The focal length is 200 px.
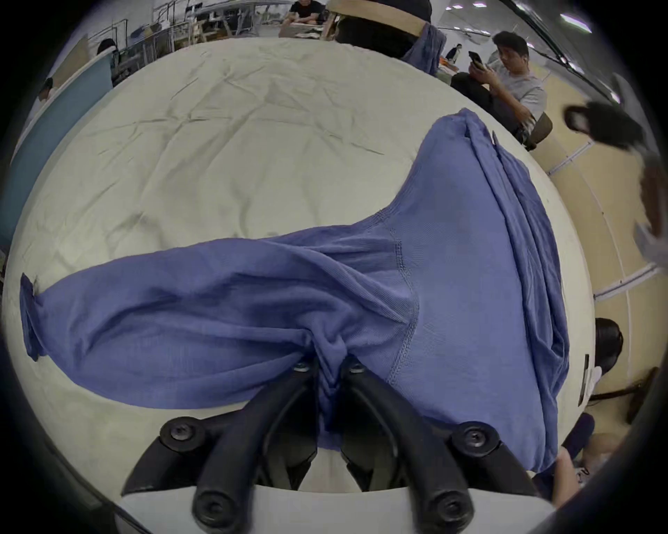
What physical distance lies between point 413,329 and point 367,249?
0.191 ft

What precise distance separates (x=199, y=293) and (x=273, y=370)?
0.058 meters

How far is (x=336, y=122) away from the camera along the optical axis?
15.8 centimetres

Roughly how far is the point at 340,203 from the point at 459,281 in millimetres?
105

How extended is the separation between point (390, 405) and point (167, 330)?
0.123 metres

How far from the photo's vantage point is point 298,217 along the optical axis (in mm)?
116

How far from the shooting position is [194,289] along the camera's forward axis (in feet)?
0.294

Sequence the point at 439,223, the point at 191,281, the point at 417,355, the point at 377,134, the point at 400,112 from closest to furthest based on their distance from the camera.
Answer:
1. the point at 191,281
2. the point at 417,355
3. the point at 439,223
4. the point at 377,134
5. the point at 400,112

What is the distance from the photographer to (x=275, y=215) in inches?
4.45

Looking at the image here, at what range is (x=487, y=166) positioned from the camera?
0.164m

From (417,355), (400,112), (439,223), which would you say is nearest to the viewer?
(417,355)

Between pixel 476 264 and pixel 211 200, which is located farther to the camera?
pixel 476 264

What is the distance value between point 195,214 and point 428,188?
0.173 metres

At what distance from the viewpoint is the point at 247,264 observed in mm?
96

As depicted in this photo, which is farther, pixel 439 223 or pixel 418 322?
pixel 439 223

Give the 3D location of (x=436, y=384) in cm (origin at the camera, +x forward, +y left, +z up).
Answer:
(10.9, -7.0, -8.0)

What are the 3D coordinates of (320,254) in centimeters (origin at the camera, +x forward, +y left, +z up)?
(10.3, 0.7, 0.7)

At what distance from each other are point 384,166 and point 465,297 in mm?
124

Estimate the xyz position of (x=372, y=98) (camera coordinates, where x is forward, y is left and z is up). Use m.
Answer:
(0.199, -0.050, 0.227)

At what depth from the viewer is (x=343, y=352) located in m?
0.099

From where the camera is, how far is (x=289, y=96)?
163 mm

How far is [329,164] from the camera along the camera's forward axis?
0.136 meters

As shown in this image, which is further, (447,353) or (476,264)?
(476,264)
